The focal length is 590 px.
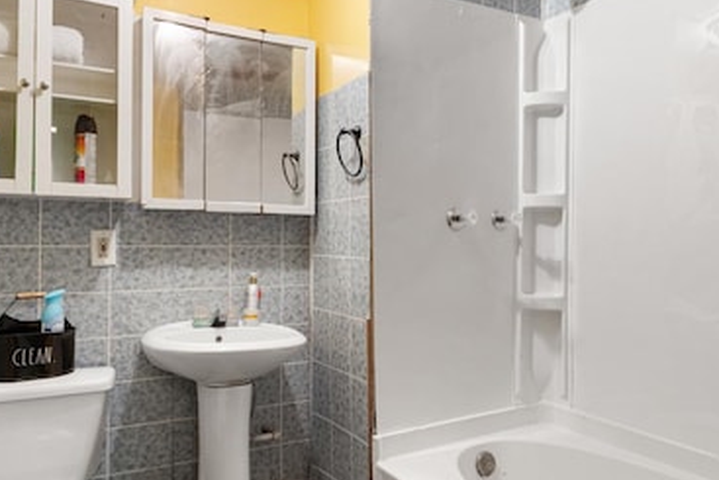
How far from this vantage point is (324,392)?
231 cm

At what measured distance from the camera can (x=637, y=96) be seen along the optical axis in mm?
1919

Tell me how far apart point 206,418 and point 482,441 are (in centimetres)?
98

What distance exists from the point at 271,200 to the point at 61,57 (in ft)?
2.74

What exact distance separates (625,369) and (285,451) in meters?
1.35

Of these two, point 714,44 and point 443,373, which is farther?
point 443,373

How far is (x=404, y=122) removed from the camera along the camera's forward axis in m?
2.03

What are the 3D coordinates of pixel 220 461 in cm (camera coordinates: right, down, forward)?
(-47, 76, 204)

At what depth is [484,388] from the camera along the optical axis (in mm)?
2190

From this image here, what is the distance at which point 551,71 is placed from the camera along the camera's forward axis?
7.42ft

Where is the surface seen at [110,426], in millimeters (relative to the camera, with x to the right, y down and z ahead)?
(-882, 663, 2131)

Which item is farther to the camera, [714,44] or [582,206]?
[582,206]

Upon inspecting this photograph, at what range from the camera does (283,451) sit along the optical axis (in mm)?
2399

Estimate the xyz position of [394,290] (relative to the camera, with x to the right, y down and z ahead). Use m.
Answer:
(0.13, 0.18, 2.03)

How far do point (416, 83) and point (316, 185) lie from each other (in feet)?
1.89

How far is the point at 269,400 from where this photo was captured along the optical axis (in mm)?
2377

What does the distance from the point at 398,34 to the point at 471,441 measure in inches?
57.8

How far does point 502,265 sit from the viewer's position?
2234 mm

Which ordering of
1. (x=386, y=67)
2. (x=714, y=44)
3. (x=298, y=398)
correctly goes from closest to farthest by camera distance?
(x=714, y=44) < (x=386, y=67) < (x=298, y=398)

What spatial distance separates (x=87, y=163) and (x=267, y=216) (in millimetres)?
698

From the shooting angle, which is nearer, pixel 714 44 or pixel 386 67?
pixel 714 44

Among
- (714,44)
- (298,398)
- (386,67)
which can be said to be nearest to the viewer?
(714,44)

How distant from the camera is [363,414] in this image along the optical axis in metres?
2.04
